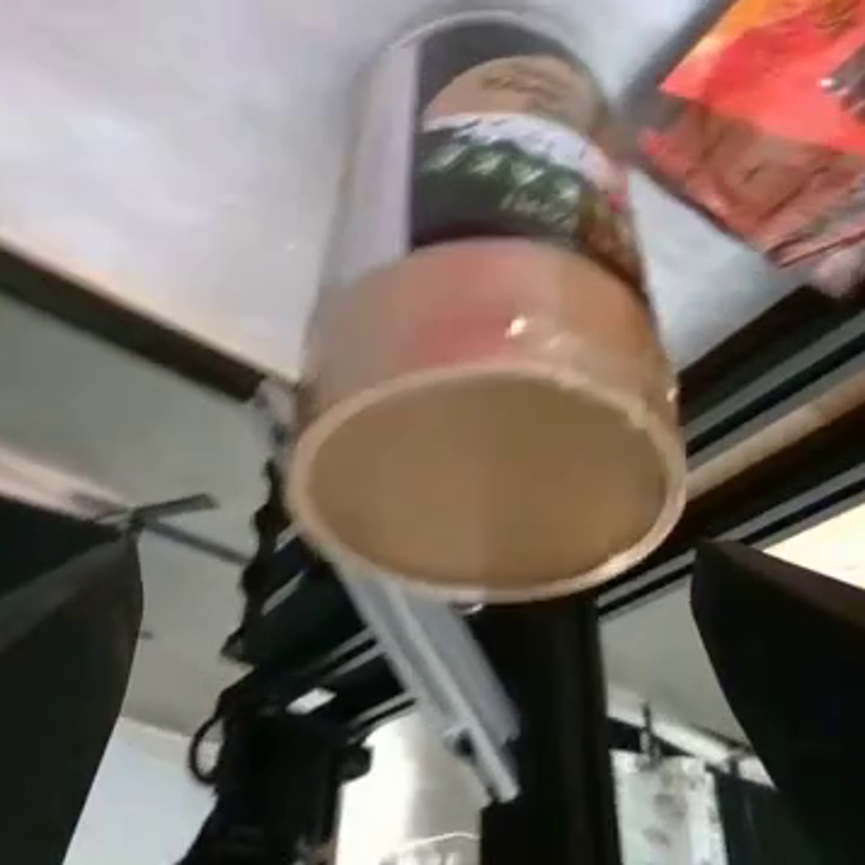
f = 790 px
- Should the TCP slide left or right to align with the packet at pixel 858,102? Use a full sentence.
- To center on the packet at pixel 858,102, the arm must translate right.
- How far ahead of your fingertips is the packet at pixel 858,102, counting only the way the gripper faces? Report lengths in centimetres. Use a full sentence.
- The packet at pixel 858,102 lies ahead of the gripper tips, along the gripper axis, by 9cm.
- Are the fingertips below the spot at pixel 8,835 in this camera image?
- No.
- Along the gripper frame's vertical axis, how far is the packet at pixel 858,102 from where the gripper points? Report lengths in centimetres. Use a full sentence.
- The up/down move of the end effector in its own frame that lines it up with the packet at pixel 858,102 is 6cm up.
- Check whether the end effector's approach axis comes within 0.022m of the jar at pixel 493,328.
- No.
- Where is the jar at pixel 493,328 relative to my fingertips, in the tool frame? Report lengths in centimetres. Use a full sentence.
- The hand-frame displacement from the fingertips to the jar at pixel 493,328 is 1cm right, 3cm up and 1cm forward.
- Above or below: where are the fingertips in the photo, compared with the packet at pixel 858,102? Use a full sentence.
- The fingertips appear below the packet at pixel 858,102 in the photo.
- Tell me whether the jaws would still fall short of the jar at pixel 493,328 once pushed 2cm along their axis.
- No.
